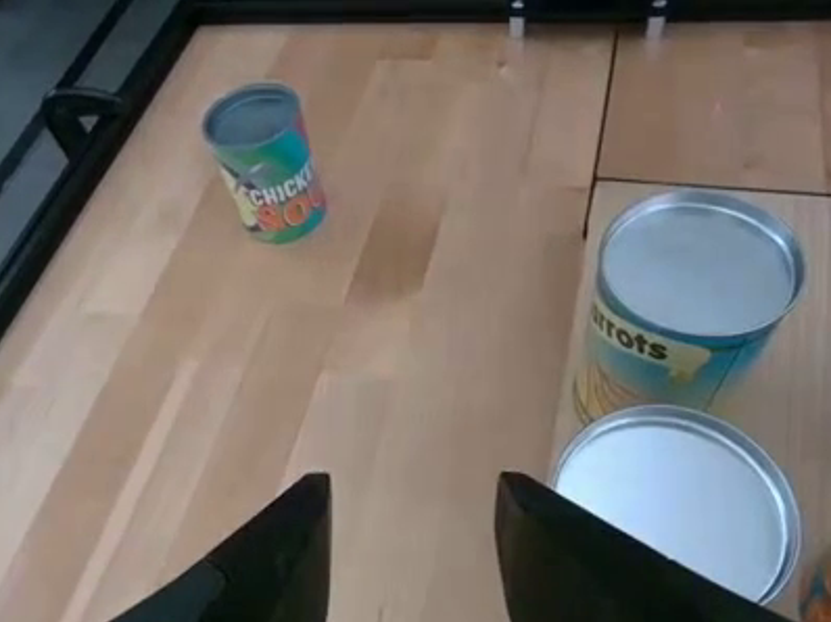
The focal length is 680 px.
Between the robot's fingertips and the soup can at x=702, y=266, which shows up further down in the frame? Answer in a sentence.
The robot's fingertips are further down in the frame.

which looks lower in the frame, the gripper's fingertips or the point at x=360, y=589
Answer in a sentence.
The point at x=360, y=589 is lower in the frame.

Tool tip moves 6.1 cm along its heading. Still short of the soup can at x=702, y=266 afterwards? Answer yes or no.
yes

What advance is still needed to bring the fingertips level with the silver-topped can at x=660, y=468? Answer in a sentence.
Moving straight along its axis, the tool tip reaches the level of the silver-topped can at x=660, y=468 after 90 mm.

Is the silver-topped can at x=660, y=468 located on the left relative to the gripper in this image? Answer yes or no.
no

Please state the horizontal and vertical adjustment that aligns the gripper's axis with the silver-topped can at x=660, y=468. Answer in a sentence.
The sideways and vertical offset from the gripper's axis to the silver-topped can at x=660, y=468 is 86 mm right and 41 mm down.

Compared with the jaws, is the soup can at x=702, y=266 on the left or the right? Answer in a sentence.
To center on the soup can at x=702, y=266, the arm must translate right.

